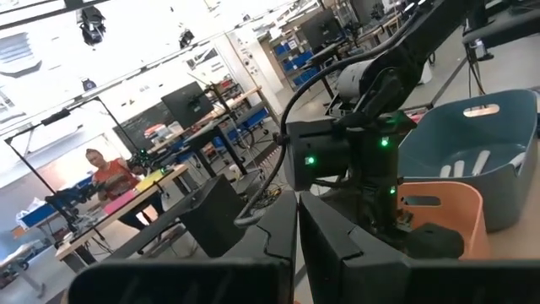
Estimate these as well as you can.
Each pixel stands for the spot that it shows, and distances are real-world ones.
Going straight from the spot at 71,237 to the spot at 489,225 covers 113.0 in.
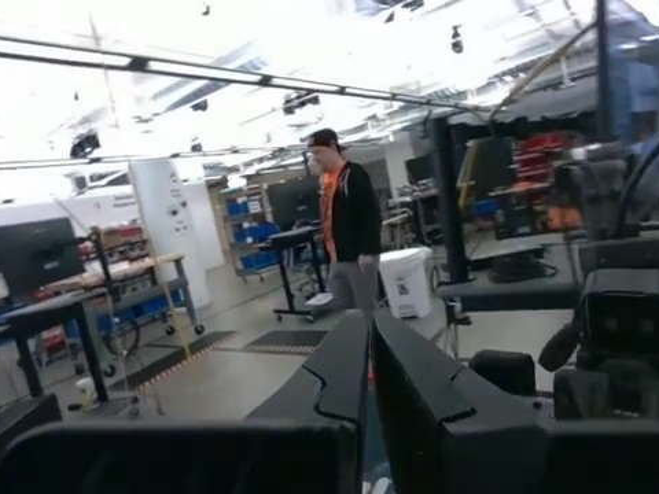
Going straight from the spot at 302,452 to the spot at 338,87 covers 203.7 in.
